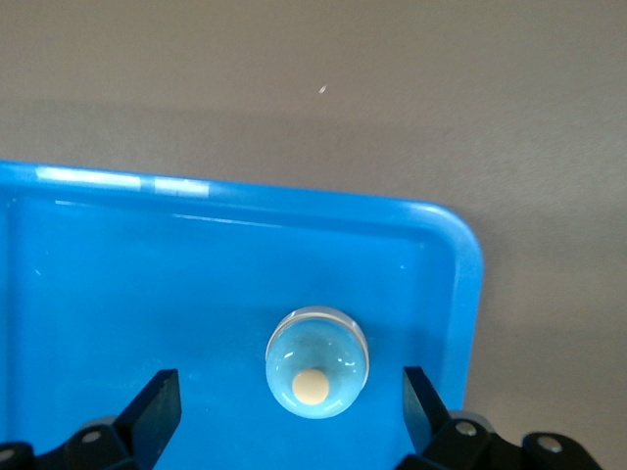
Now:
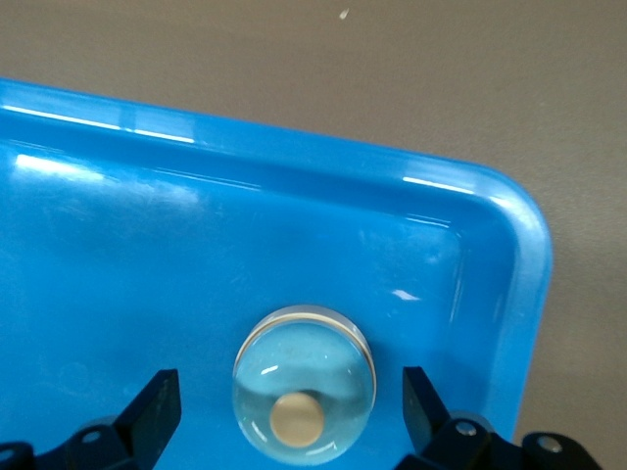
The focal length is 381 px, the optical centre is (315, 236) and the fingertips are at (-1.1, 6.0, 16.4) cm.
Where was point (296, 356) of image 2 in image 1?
[307, 344]
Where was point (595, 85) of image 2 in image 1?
[517, 125]
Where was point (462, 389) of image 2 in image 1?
[429, 353]
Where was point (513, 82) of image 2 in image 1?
[455, 128]
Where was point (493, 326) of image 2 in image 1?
[444, 311]
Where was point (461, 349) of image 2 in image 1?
[426, 325]
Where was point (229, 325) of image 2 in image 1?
[260, 323]
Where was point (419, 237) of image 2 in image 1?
[390, 249]
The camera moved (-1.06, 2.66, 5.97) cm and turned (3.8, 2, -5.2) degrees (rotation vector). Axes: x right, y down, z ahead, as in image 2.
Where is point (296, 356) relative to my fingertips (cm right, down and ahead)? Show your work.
Same point in image 1: (307, 344)
Lens distortion: small
With the camera's turn undone = (307, 344) rotated by (-3.8, -2, 5.2) degrees = (282, 370)
Parallax in x = 282 - 296 = -14 px
Pixels from centre = 282 - 315 = -33 px
Depth = (focal length * move right - pixels from centre * move ahead) / parallax = (381 * (-1.06) - (-33) * 5.97) / (-14) = (-403.86 - (-197.01)) / (-14) = -206.85 / (-14) = 14.8 cm
Right of the camera = (x - centre x) * depth / focal length = (296 - 315) * 14.8 / 381 = -0.7 cm
Down from the camera = (y - centre y) * depth / focal length = (356 - 236) * 14.8 / 381 = 4.7 cm
Offset = (right, down, depth) - fingertips = (-0.7, 4.7, 14.8) - (-1.1, 6.0, 16.4) = (0.4, -1.3, -1.6) cm
Between the fingers? maybe
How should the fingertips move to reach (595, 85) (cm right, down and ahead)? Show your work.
Same point in image 1: (517, 125)
Lens distortion: small
With the camera's turn undone = (517, 125) rotated by (-3.8, -2, 5.2) degrees = (505, 171)
Parallax in x = 505 - 595 = -90 px
Pixels from centre = 505 - 315 = 190 px
Depth = (focal length * move right - pixels from centre * move ahead) / parallax = (381 * (-1.06) - 190 * 5.97) / (-90) = (-403.86 - 1134.3) / (-90) = -1538.16 / (-90) = 17.1 cm
Right of the camera = (x - centre x) * depth / focal length = (595 - 315) * 17.1 / 381 = 12.6 cm
Down from the camera = (y - centre y) * depth / focal length = (85 - 236) * 17.1 / 381 = -6.8 cm
Offset = (right, down, depth) - fingertips = (12.6, -6.8, 17.1) - (-1.1, 6.0, 16.4) = (13.7, -12.8, 0.7) cm
Between the fingers? no
